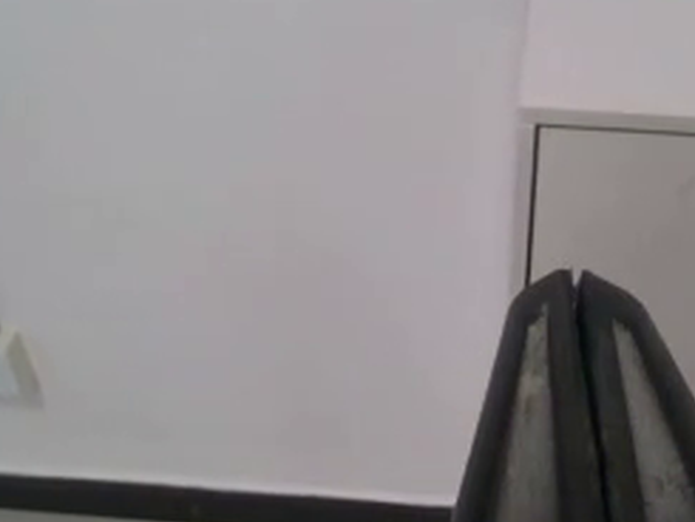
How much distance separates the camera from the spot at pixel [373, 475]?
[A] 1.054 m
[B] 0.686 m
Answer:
[A] 1.054 m
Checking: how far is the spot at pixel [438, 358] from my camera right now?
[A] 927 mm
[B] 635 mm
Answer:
[A] 927 mm
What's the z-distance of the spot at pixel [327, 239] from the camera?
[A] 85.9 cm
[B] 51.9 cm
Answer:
[A] 85.9 cm
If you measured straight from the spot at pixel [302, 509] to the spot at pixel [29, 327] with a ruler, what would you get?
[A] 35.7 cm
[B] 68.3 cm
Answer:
[A] 35.7 cm
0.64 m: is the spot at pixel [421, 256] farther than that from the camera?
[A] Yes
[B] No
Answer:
[A] Yes
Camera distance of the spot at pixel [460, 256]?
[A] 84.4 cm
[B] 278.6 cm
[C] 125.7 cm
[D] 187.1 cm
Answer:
[A] 84.4 cm
